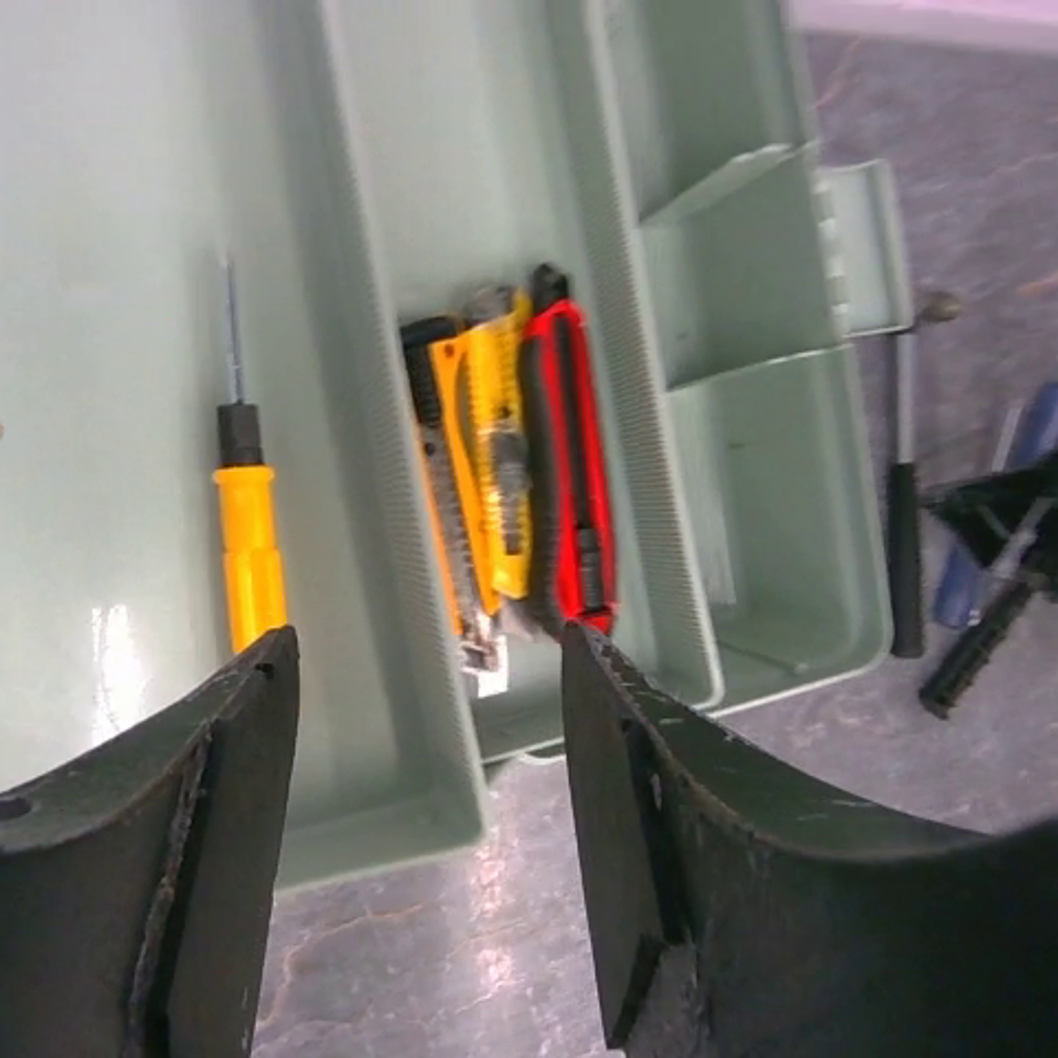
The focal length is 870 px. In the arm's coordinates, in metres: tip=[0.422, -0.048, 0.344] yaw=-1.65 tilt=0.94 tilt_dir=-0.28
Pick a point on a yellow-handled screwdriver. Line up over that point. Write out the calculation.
Yellow-handled screwdriver: at (250, 578)
Spot straight below the gripper: (327, 612)
Gap right in the picture ≈ -0.026 m
Gap up in the picture ≈ 0.011 m
Picture right, in the arm's axes = (cos(yaw), sin(yaw)) = (cos(-1.65), sin(-1.65)) = (-0.079, -0.997)
Picture up, in the arm's axes = (-sin(yaw), cos(yaw)) = (0.997, -0.079)
Move = gap right × picture right + gap up × picture up = -0.026 × (-0.079, -0.997) + 0.011 × (0.997, -0.079) = (0.013, 0.025) m
Goal = tip + move = (0.422, -0.048) + (0.013, 0.025) = (0.435, -0.023) m
Distance to move = √(0.013² + 0.025²) = 0.028 m
Lined up to begin with (within 0.02 m)? 0.028 ≥ 0.02, so no
